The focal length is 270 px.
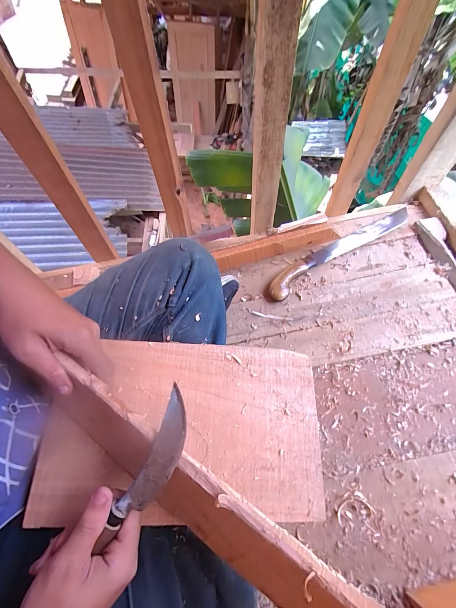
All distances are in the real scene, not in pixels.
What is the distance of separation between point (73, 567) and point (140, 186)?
2166 mm

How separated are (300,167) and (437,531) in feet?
3.832

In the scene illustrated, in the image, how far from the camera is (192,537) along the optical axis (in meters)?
0.300

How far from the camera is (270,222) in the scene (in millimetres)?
678

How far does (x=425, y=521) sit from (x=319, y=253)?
0.523m

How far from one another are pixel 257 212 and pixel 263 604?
70.0 centimetres

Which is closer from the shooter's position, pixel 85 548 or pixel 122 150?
pixel 85 548

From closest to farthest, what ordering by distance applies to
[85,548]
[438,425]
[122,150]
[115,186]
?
[85,548]
[438,425]
[115,186]
[122,150]

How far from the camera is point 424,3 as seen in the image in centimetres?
39.1

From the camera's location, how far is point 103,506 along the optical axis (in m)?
0.221

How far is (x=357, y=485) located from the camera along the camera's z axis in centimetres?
44.2

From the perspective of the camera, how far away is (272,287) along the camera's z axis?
617 mm

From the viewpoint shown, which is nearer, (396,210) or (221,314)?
(221,314)

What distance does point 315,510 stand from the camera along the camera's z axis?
31.6cm

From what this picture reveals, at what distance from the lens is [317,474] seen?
332 mm

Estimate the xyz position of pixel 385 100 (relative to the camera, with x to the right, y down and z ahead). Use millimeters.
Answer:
(291, -375, 503)

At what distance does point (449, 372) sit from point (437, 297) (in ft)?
0.549

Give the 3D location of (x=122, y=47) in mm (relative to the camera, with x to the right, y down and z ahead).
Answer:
(-140, -343, 371)

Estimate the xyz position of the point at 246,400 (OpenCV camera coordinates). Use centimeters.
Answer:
(2.5, 12.4, 35.3)

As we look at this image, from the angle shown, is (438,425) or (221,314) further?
(438,425)

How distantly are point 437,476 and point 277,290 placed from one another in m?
0.423

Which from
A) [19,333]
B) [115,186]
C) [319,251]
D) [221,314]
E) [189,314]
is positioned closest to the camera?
[19,333]

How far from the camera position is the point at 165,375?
0.358m
